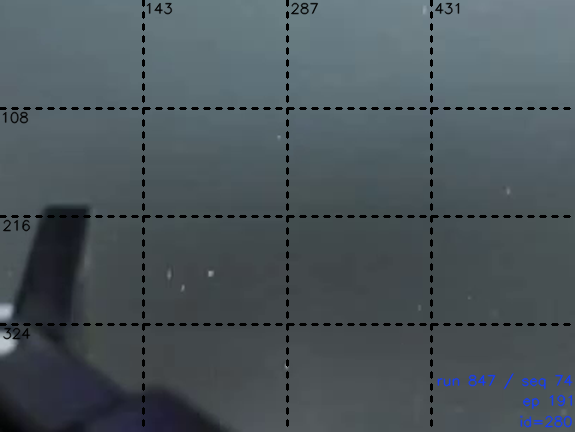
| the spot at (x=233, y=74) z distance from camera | 18.6 inches |
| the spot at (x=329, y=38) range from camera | 18.5 inches |
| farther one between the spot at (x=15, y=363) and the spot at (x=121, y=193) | the spot at (x=121, y=193) |
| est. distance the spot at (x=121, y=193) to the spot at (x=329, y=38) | 4.8 inches |
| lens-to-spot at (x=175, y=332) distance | 20.1 inches |
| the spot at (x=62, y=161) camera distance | 19.0 inches |
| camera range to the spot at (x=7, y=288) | 19.7 inches |
